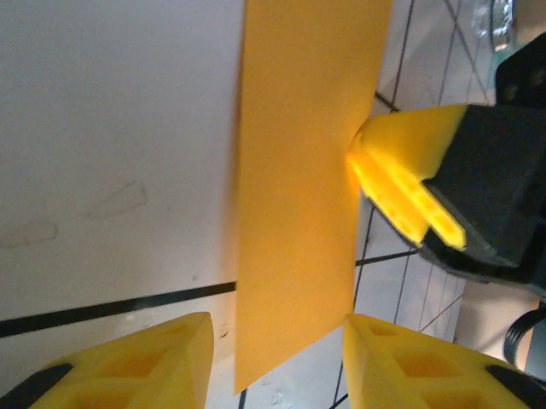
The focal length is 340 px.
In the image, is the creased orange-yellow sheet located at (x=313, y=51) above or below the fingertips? The creased orange-yellow sheet located at (x=313, y=51) appears above the fingertips in the image.
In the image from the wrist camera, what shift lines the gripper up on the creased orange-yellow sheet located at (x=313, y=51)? To aim the arm at the creased orange-yellow sheet located at (x=313, y=51), jog it 1.5 centimetres to the right and 6.8 centimetres up.
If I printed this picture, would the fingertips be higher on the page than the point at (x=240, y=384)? Yes.
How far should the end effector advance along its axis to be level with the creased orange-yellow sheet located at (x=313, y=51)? Only counting the approach direction, the creased orange-yellow sheet located at (x=313, y=51) is forward of the fingertip plane by 8.4 centimetres.
